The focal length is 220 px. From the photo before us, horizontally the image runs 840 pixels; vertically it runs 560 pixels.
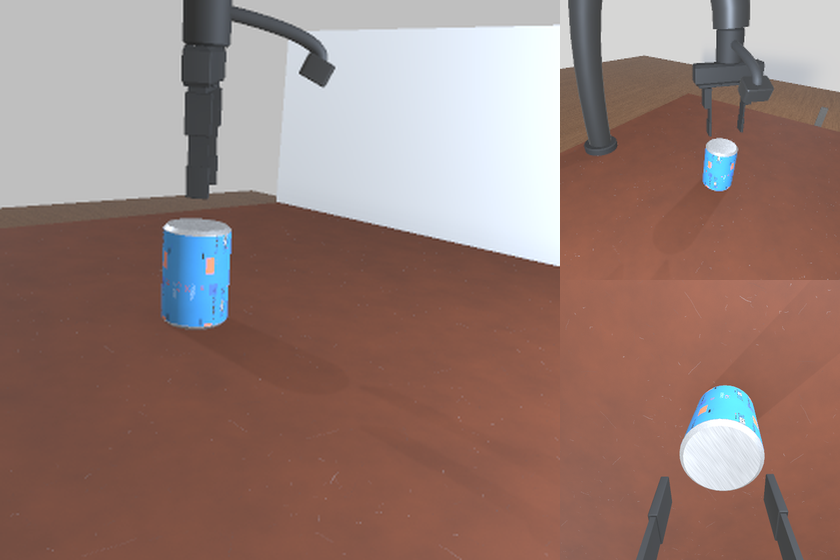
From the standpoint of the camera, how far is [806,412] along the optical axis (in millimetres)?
270

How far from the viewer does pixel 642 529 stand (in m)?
0.399

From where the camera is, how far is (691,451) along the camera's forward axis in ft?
0.610

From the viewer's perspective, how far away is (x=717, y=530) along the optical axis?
0.377m

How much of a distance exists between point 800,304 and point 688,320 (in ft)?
0.398

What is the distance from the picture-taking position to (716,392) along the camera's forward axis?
0.803 feet

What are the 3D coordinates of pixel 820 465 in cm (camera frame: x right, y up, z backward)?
(17.1, -6.4, -29.8)

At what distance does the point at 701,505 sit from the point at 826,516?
0.202 meters

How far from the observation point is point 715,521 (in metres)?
0.370

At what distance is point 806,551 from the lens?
37.1 cm

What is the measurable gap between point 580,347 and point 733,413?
211mm

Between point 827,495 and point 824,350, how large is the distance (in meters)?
0.216

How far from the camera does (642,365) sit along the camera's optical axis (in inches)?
10.84

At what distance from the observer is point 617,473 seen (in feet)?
1.156

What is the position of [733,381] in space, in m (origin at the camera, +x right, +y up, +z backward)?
(0.042, 0.048, -0.267)

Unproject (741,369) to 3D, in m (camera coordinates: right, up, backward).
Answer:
(0.050, 0.061, -0.259)
